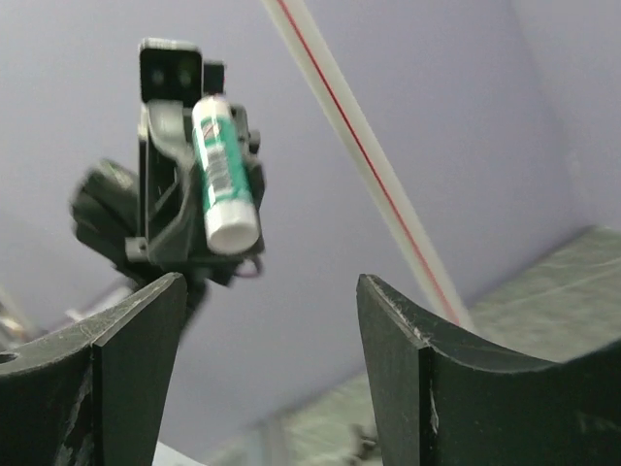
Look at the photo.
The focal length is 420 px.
1. depth from camera for the glue stick @ column 224, row 175
Approximately 174 millimetres.
2. How do the surface at column 212, row 194 and the surface at column 227, row 370 compare, which is closer to the camera?
the surface at column 212, row 194
3. The surface at column 227, row 370 and the glue stick @ column 224, row 175: distance?
Somewhere around 690 millimetres.
4. Could you tell me how far apart the surface at column 483, row 41 and the surface at column 212, row 194 really are?
Roughly 727 millimetres.
5. What's the distance between the surface at column 446, row 415 and the surface at column 97, row 368?
The distance is about 65 millimetres.
6. Which of the surface at column 131, row 207 and the surface at column 483, row 41 is at the greater distance from the camera?
That's the surface at column 483, row 41.
7. Let me know the depth of the surface at column 97, row 368.
The surface at column 97, row 368 sits about 81 millimetres away.
8. Check whether the distance from the camera to the surface at column 148, row 222 is below 100 millimetres. Reply YES or NO.
NO.
